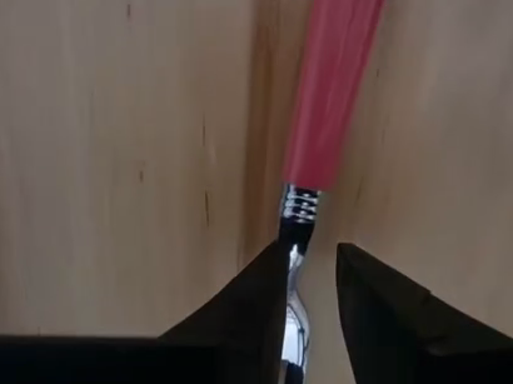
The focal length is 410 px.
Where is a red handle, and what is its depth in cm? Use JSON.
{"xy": [314, 149], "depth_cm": 9.8}
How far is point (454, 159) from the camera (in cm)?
10.8
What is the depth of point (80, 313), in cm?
11.3
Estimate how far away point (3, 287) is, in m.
0.109
